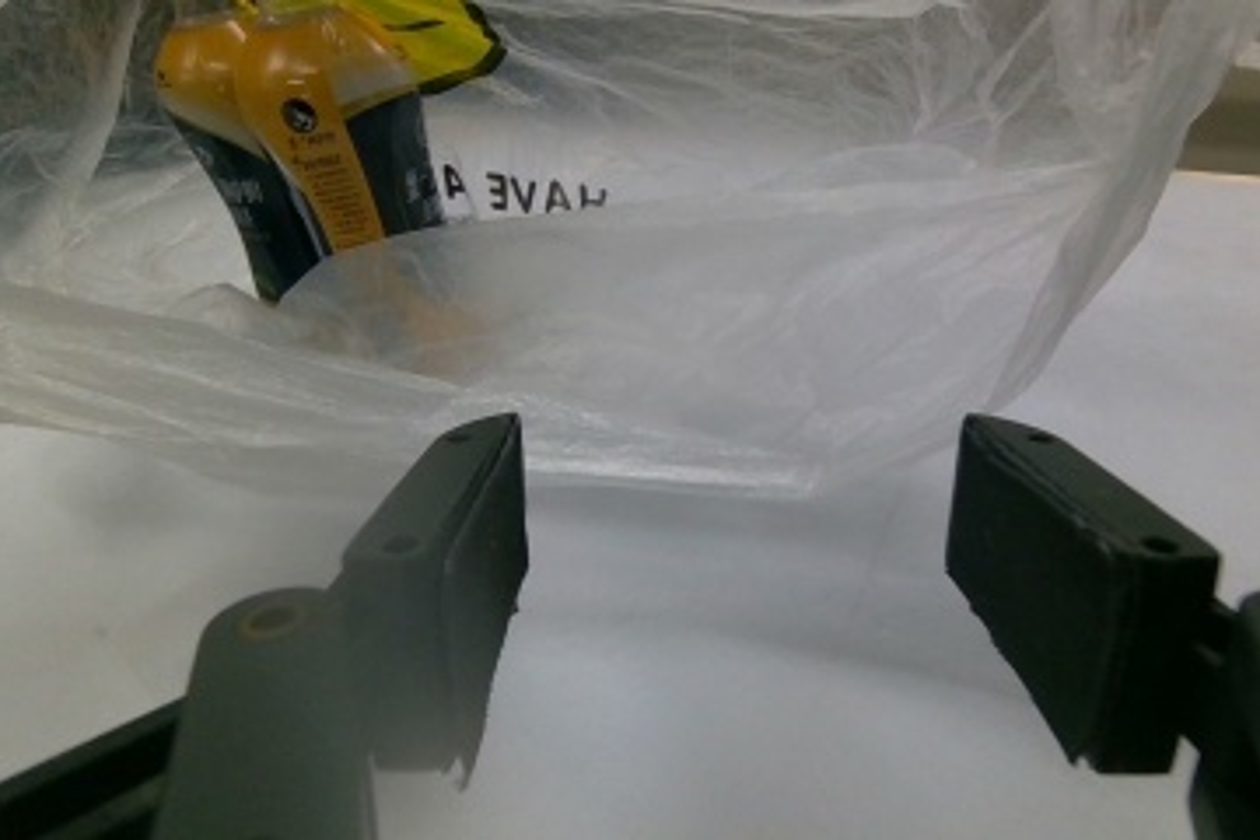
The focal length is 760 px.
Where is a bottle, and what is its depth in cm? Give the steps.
Pixel: (330, 96)
Edge pixels: (259, 138), (418, 95)
Apparent size = sqrt((418 - 259)^2 + (138 - 95)^2) = 165 px
Physical size: about 5.4 cm
Distance from the camera = focal length * physical size / apparent size = 760 * 5.4 / 165 = 24.9 cm
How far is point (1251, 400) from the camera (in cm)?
25.6
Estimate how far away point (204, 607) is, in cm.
23.2
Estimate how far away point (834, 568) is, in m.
0.219
